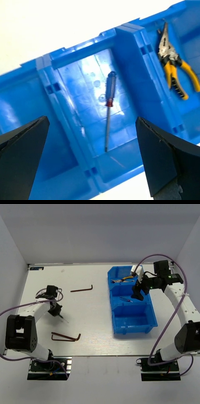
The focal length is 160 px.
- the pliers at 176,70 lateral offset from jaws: right by 0.17 meters
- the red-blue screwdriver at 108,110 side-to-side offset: right by 0.03 meters
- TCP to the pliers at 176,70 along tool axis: 0.20 meters
